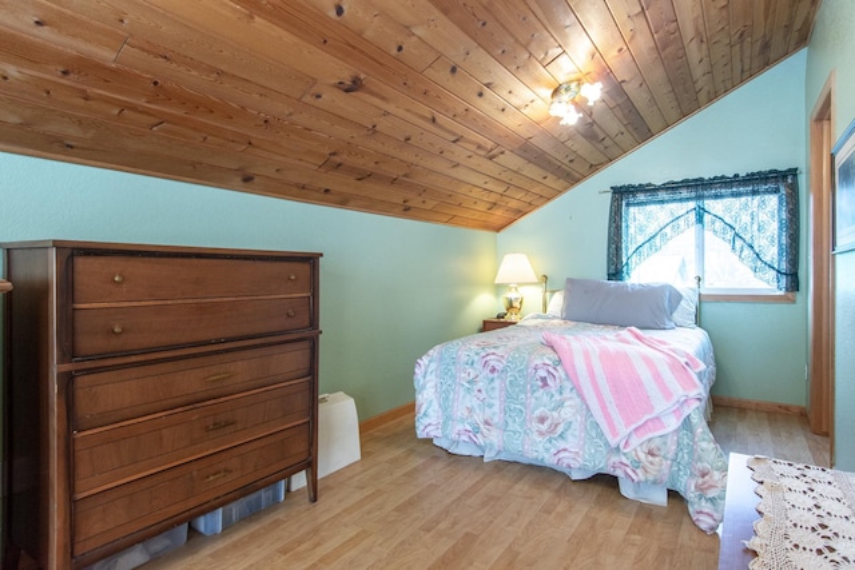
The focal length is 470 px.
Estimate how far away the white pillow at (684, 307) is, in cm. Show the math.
Opposite edges: (686, 286), (683, 327)
Real span ≈ 30.8 cm
Span in the image = sqrt((686 - 683)^2 + (327 - 286)^2) = 41 px
Distance from the camera = focal length * real span / span in the image = 470 * 30.8 / 41 = 353.1 cm
